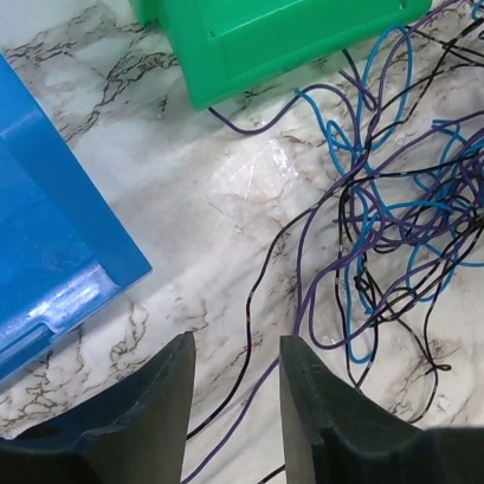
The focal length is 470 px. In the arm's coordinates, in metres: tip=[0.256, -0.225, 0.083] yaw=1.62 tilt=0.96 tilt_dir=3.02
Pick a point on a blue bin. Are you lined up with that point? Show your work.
Blue bin: pixel (2, 247)
Where the gripper would land if it went straight down: (213, 339)
Error right in the picture ≈ -0.089 m
Error up in the picture ≈ 0.039 m
Picture right, in the arm's axes = (cos(yaw), sin(yaw)) = (cos(1.62), sin(1.62)) = (-0.049, 0.999)
Picture up, in the arm's axes = (-sin(yaw), cos(yaw)) = (-0.999, -0.049)
Move = error right × picture right + error up × picture up = -0.089 × (-0.049, 0.999) + 0.039 × (-0.999, -0.049) = (-0.035, -0.091) m
Goal = tip + move = (0.256, -0.225) + (-0.035, -0.091) = (0.221, -0.316) m
Distance to move = √((-0.035)² + (-0.091)²) = 0.097 m
Lined up (within 0.02 m)? 0.097 ≥ 0.02, so no
